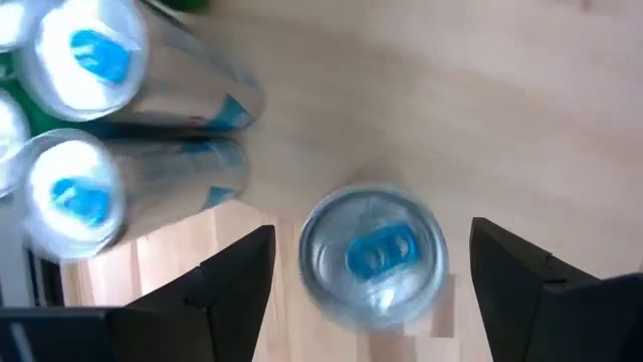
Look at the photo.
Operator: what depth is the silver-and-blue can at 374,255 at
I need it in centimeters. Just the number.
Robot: 11.7
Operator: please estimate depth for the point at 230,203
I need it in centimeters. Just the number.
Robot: 30.9
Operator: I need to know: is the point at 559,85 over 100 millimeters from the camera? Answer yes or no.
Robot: Yes.
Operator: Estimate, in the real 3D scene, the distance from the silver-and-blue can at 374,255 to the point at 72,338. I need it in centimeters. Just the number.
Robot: 9.4
